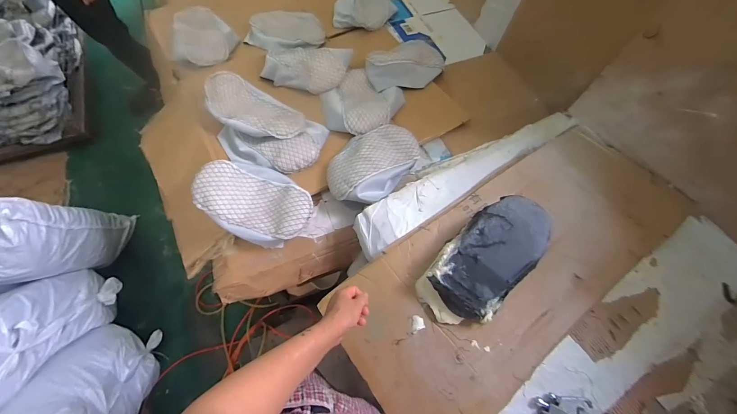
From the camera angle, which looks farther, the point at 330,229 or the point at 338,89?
the point at 338,89

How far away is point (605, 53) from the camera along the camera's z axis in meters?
0.811

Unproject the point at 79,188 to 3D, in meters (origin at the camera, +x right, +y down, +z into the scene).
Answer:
(-1.563, -0.099, 1.701)

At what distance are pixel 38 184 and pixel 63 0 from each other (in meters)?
0.929

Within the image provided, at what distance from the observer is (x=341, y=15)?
1.241 m

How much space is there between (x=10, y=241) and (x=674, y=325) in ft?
5.768

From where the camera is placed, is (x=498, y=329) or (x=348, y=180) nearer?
(x=498, y=329)

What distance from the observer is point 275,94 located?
1.082 metres

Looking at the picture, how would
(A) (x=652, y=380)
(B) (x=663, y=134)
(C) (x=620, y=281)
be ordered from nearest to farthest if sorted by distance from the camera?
(A) (x=652, y=380) → (C) (x=620, y=281) → (B) (x=663, y=134)

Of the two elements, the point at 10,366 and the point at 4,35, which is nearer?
the point at 10,366

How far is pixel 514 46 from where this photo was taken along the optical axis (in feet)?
3.655

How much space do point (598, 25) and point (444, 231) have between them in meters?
0.688

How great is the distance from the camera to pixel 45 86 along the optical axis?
5.155ft

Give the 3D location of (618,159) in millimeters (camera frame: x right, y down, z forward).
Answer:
(662, -126, 833)

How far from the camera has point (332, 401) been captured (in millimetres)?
478

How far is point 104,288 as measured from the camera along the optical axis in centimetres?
125.4

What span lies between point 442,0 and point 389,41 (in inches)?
14.84

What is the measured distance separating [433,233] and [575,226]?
0.326m

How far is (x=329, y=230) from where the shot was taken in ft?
2.885

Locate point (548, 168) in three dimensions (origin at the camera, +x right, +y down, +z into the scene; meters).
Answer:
(0.472, -0.102, 0.823)

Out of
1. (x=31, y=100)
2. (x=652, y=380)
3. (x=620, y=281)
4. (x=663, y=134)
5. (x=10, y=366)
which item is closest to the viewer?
(x=652, y=380)

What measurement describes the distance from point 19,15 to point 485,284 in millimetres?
2657

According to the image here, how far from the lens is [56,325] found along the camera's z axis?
1.067 m
